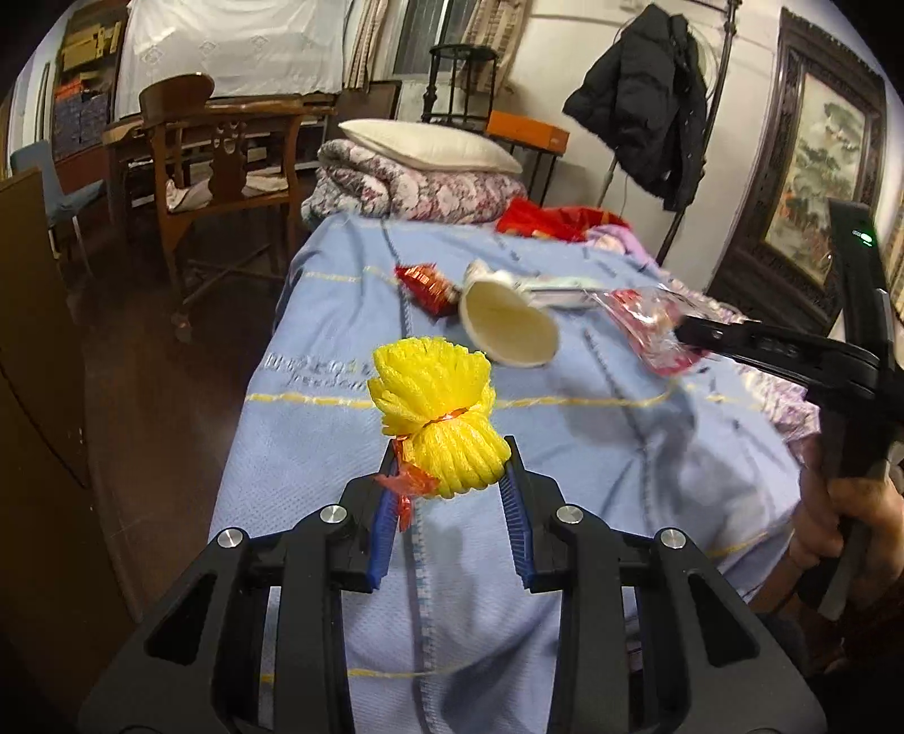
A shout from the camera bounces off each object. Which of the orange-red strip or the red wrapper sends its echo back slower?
The red wrapper
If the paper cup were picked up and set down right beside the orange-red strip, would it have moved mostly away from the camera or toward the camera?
Toward the camera
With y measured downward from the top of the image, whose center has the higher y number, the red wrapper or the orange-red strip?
The orange-red strip
